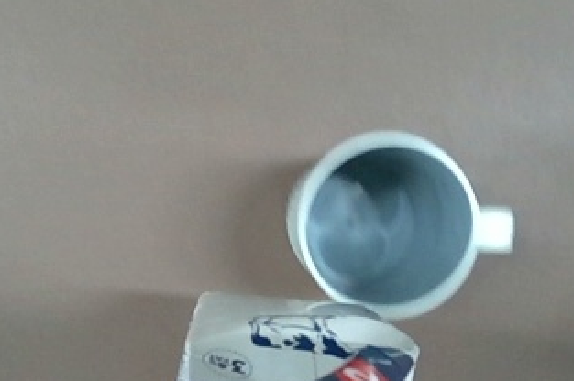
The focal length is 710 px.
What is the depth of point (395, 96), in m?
0.402
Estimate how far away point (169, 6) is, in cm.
38.5
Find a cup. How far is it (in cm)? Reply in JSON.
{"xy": [391, 228], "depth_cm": 40.9}
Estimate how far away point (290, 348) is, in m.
0.151
